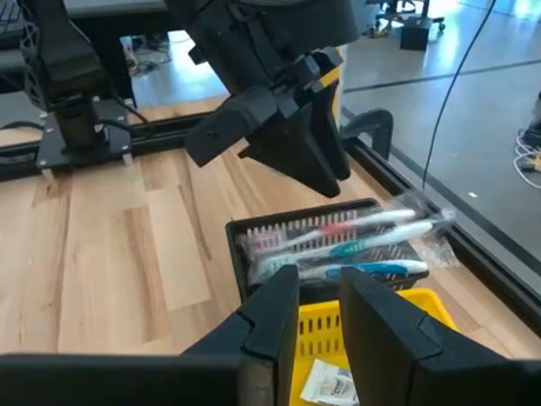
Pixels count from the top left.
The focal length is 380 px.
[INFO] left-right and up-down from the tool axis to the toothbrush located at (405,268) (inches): right: 3.3, down: 3.8
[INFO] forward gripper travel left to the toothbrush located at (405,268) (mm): 181
